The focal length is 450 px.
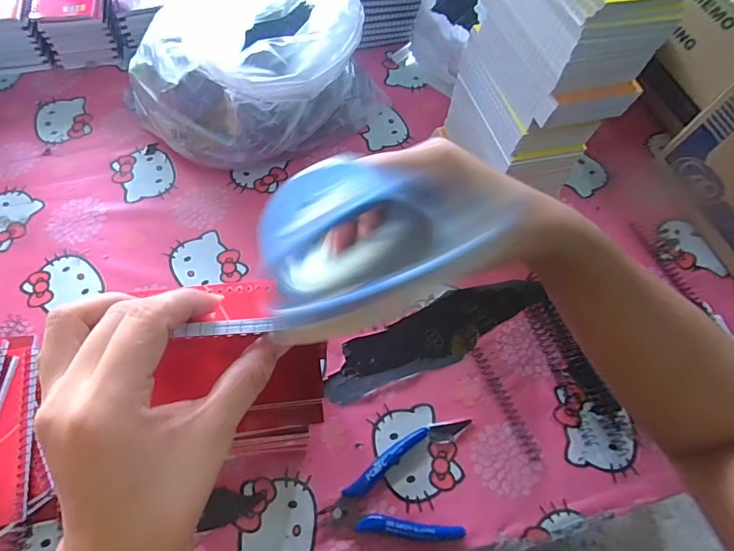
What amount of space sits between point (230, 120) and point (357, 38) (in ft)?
0.562

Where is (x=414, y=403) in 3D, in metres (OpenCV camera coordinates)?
(0.044, 0.126, 0.466)

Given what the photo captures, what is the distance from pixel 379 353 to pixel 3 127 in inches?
22.71

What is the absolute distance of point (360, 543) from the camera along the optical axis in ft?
1.350

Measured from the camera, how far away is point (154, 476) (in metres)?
0.170

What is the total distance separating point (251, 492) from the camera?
41.6 cm

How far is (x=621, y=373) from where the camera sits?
316 millimetres

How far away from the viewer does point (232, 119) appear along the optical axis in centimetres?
45.9

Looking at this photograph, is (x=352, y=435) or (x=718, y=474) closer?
(x=718, y=474)

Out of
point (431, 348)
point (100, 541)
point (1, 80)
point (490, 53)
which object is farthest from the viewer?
point (1, 80)

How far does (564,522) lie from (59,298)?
0.549 metres

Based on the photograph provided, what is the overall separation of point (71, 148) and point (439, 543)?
2.009 feet

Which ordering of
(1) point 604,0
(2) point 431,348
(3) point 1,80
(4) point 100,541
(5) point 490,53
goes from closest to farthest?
(4) point 100,541 → (1) point 604,0 → (5) point 490,53 → (2) point 431,348 → (3) point 1,80

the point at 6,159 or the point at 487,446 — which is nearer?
the point at 487,446

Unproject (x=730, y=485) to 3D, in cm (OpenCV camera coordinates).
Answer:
(21.0, 12.1, 29.9)

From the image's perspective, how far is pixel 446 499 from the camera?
0.436 metres

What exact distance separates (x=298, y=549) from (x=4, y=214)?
49.7 centimetres

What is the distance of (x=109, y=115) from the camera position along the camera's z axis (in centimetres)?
56.8

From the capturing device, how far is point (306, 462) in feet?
1.417

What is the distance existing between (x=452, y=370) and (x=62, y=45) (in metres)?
0.670

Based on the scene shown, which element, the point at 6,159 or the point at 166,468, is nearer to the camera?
the point at 166,468

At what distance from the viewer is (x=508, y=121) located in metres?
0.424

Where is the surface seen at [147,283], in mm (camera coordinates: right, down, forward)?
(-250, 8, 486)
